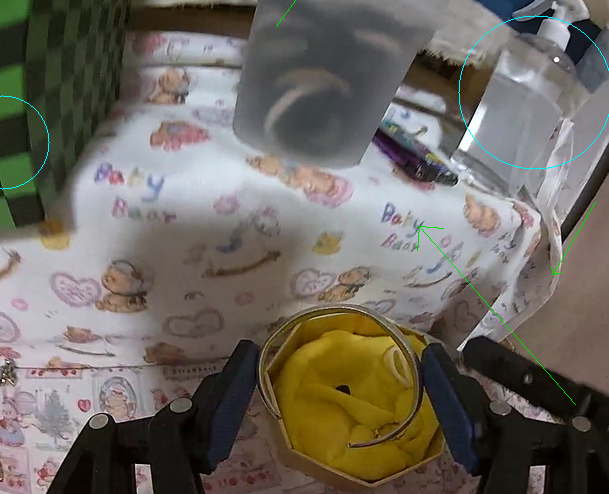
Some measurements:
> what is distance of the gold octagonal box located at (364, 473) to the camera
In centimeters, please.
Approx. 12.8 centimetres.
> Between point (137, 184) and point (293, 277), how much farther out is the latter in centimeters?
Approx. 6.4 centimetres.
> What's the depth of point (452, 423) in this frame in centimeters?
Approx. 6.8 centimetres.
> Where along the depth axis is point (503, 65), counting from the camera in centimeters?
Approx. 16.7 centimetres.
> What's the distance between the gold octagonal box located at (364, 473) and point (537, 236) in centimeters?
Approx. 24.7 centimetres.
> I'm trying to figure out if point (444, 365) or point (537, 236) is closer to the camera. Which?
Point (444, 365).
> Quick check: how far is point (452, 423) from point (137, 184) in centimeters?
Approx. 13.2 centimetres.
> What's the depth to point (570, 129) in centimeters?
Approx. 18.0 centimetres.
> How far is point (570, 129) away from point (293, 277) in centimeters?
Approx. 27.5 centimetres.
